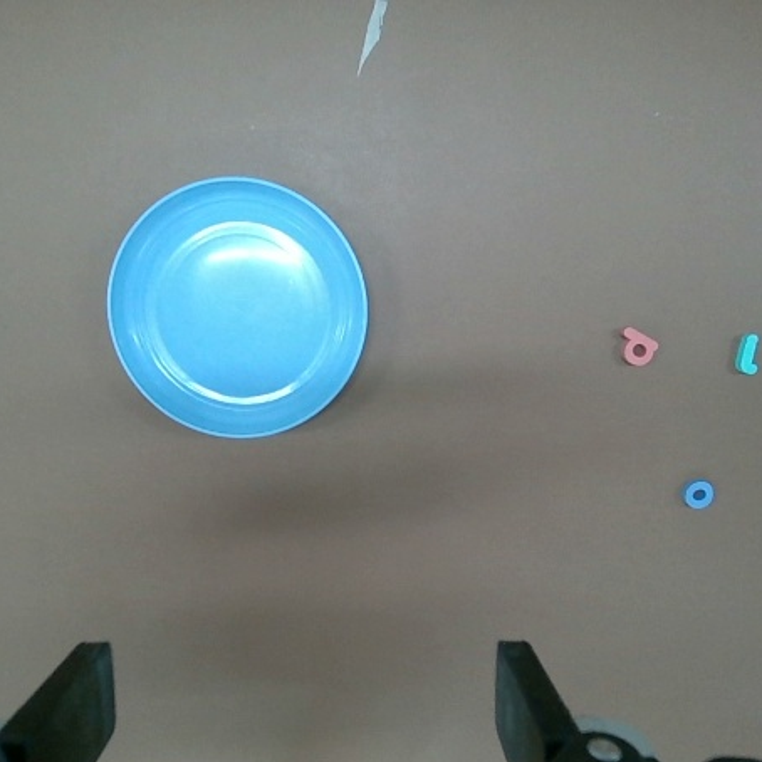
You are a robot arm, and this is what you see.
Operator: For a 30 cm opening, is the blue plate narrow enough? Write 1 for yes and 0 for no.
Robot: 1
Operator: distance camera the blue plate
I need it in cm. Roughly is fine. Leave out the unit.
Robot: 51
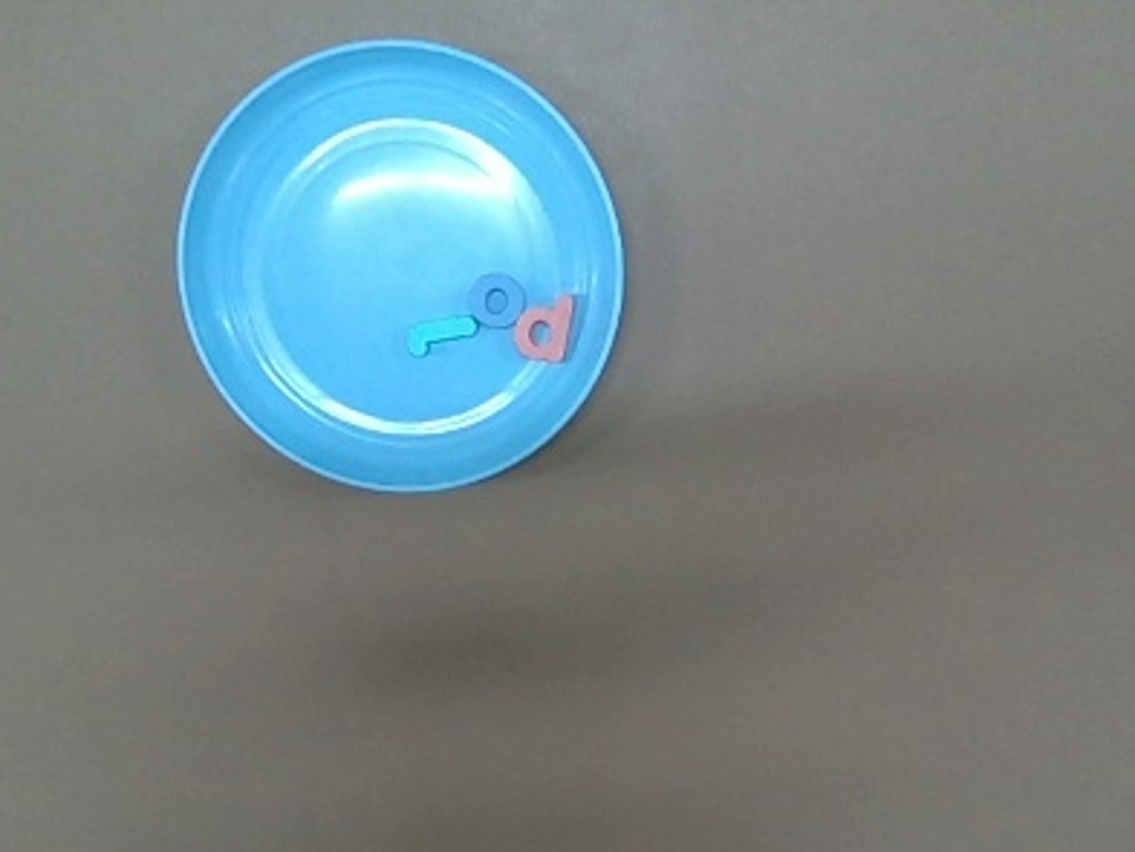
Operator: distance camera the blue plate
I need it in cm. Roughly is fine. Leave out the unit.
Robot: 52
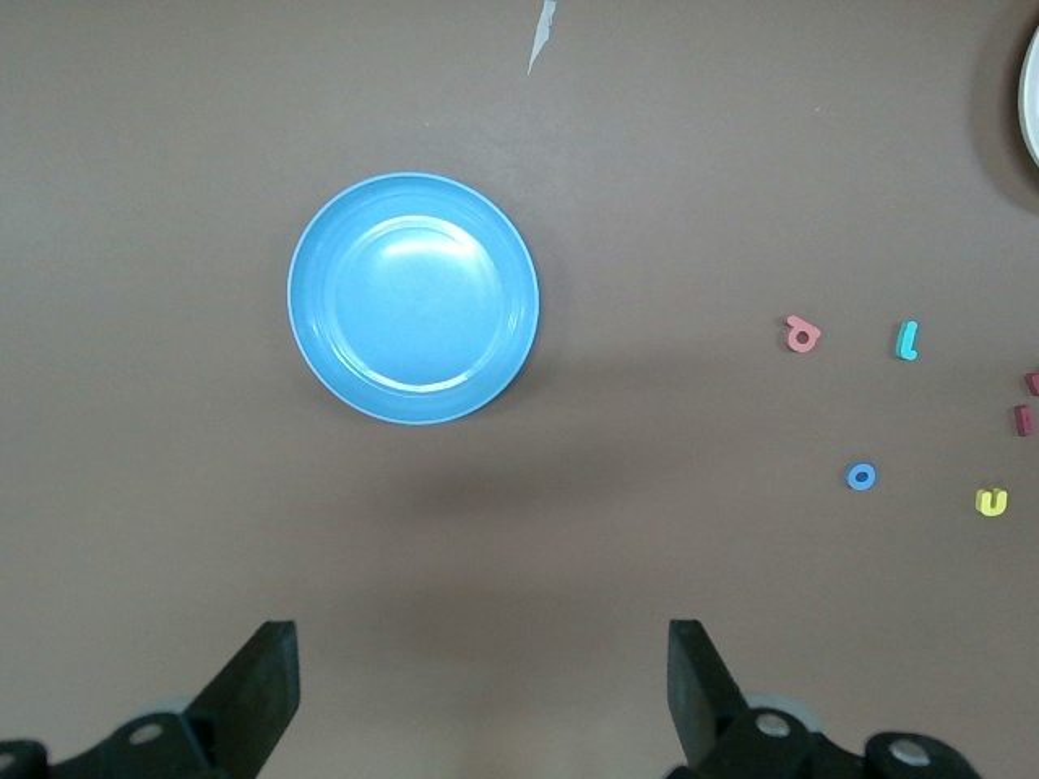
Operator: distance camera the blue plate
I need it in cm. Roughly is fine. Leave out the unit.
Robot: 51
